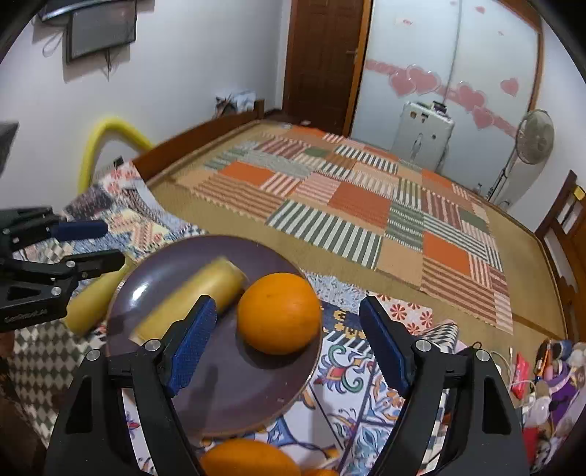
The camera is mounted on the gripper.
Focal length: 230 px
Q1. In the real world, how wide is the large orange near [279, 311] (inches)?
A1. About 2.3 inches, judging by the image.

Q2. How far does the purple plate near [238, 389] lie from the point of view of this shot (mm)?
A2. That's 142 millimetres.

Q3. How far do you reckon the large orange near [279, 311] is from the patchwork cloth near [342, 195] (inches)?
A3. About 23.3 inches, straight-line.

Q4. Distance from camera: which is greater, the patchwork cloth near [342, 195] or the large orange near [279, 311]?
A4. The patchwork cloth, it's more distant.

